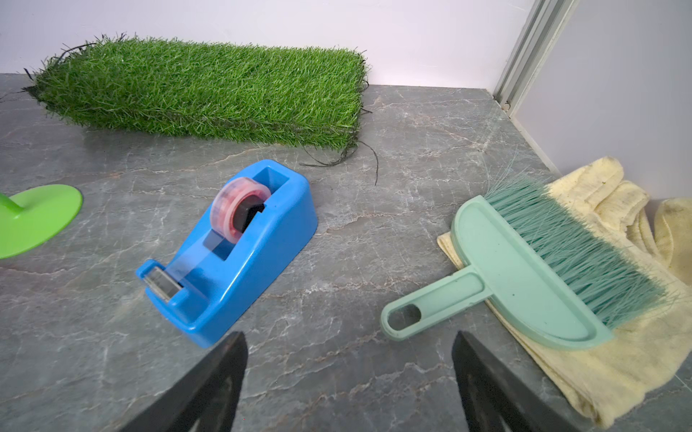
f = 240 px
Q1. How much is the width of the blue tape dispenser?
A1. 64 mm.

